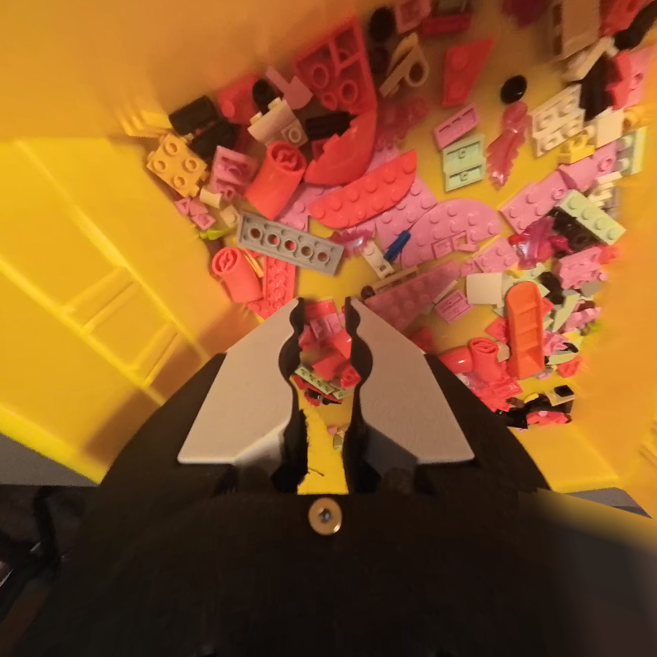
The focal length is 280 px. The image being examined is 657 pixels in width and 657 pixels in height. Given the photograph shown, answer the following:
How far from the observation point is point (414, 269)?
0.138m

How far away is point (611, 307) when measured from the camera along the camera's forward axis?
0.471 feet

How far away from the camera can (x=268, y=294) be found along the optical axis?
5.83 inches

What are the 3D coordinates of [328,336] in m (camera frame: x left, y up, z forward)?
(0.000, -0.005, 0.163)

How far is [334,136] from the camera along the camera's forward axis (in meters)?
0.096

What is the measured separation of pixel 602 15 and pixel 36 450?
0.668 ft

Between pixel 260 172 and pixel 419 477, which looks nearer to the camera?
pixel 419 477

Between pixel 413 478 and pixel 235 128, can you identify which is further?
pixel 235 128

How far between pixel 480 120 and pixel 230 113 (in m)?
0.096

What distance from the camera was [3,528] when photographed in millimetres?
1211

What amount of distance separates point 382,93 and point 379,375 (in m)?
0.099

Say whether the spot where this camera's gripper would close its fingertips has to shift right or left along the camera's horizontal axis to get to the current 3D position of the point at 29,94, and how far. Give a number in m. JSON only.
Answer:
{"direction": "left", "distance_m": 0.065}

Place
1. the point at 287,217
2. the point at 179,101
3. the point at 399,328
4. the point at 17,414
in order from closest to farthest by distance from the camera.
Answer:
the point at 17,414, the point at 179,101, the point at 287,217, the point at 399,328

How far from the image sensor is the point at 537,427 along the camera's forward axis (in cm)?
21.8

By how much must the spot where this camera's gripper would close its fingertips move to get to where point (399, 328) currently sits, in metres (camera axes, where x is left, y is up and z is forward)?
(-0.040, -0.015, 0.002)

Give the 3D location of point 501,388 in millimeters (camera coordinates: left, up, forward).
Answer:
(-120, -42, 191)

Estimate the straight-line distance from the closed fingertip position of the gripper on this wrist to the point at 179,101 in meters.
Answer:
0.099

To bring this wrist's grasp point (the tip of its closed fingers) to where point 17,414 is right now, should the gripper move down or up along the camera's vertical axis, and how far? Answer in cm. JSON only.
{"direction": "down", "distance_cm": 3.4}

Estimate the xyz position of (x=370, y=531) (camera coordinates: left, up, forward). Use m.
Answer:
(-0.007, -0.035, 0.048)

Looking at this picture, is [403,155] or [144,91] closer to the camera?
[144,91]

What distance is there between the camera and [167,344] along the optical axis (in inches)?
4.00

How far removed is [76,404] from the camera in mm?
72

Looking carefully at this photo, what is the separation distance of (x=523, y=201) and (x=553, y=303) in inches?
2.52

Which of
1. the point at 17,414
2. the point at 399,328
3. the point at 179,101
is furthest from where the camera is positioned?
the point at 399,328

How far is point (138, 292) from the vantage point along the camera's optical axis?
0.312 feet

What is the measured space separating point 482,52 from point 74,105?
126 mm
